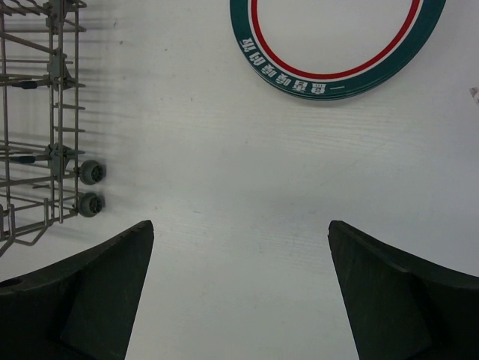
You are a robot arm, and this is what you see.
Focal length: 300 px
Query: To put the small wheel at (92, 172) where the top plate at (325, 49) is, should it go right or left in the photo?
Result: Right.
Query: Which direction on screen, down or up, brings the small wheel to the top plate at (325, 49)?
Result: Up.
